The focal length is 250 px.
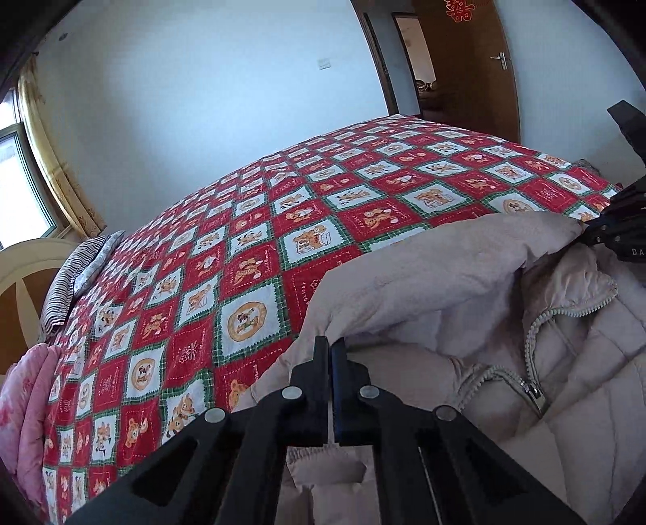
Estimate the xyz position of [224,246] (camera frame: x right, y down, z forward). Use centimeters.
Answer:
(-18.4, -5.9, 42.3)

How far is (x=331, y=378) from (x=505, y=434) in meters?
0.121

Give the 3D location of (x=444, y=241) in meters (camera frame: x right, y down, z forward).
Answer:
(0.072, -0.023, 0.137)

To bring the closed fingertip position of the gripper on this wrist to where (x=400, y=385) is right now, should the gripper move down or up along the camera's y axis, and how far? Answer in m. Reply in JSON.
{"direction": "down", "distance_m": 0.022}

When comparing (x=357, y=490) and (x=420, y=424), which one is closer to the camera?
(x=420, y=424)

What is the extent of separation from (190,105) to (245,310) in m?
1.885

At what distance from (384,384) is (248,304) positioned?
201 mm

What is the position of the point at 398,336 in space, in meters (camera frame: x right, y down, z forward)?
(0.041, 0.033, 0.133)

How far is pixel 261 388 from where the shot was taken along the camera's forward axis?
0.530 feet

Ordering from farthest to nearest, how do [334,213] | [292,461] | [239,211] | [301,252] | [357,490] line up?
[239,211] → [334,213] → [301,252] → [292,461] → [357,490]

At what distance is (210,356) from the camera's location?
0.766 feet

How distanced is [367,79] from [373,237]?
2000 millimetres

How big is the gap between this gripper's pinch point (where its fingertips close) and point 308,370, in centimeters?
4.2

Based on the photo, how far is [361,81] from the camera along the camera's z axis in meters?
1.521

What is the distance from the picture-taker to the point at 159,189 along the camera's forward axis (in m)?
1.566

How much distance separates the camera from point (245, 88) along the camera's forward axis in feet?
4.446

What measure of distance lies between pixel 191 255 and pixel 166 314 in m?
0.155

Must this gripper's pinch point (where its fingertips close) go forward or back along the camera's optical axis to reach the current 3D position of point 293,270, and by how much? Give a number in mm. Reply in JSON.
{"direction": "forward", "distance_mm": 163}

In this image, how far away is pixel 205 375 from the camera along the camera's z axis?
219 mm

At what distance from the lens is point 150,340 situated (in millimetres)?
298

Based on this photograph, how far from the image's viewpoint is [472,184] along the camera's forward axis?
1.071ft

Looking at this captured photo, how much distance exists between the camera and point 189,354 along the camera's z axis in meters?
0.257

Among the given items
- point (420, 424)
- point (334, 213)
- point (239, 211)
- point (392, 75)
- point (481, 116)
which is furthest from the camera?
point (392, 75)

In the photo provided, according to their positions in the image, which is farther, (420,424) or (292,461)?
(292,461)

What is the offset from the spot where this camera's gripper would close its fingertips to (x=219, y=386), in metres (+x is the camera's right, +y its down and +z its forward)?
(-0.103, 0.070, 0.080)

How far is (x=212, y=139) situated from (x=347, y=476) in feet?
6.578

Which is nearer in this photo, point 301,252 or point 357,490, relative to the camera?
point 357,490
